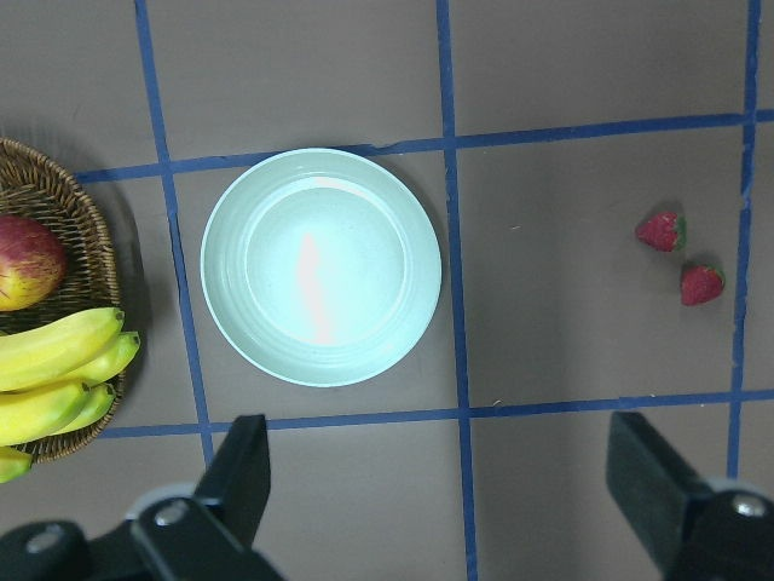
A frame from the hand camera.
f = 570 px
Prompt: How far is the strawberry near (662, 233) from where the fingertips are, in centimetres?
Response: Approx. 35.7 cm.

